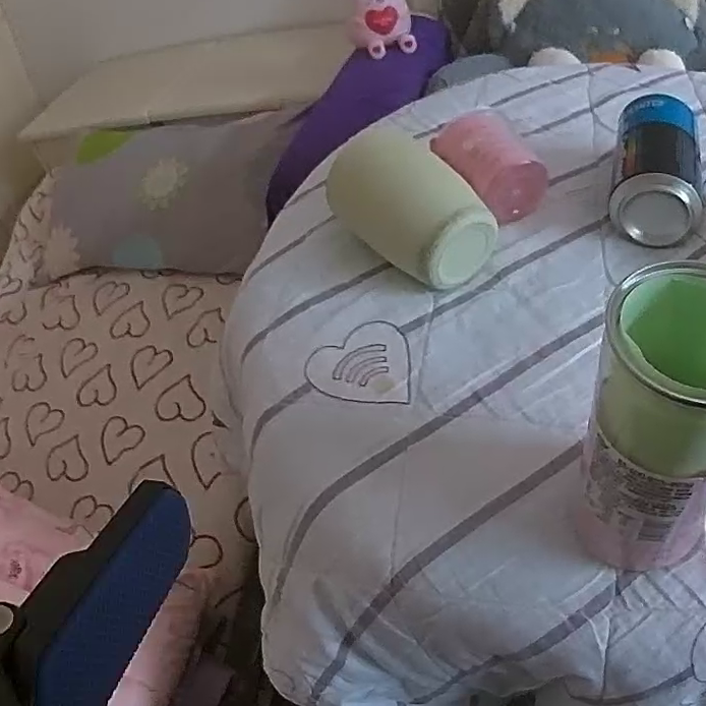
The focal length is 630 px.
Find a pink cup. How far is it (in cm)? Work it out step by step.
Location: (494, 166)
Opposite edges: (454, 120), (536, 208)
Size in the image = sqrt((536 - 454)**2 + (208 - 120)**2) = 120 px
Physical size ~ 8.7 cm
Distance = focal length * physical size / size in the image = 630 * 8.7 / 120 = 45.7 cm
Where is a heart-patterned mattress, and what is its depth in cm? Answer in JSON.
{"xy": [72, 369], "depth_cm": 99.0}
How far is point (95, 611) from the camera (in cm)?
7.2
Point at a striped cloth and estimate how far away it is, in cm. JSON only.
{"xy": [459, 451], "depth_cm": 32.1}
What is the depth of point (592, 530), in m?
0.262
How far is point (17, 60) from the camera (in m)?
1.597
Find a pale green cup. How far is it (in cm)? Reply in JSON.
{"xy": [408, 212], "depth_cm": 38.2}
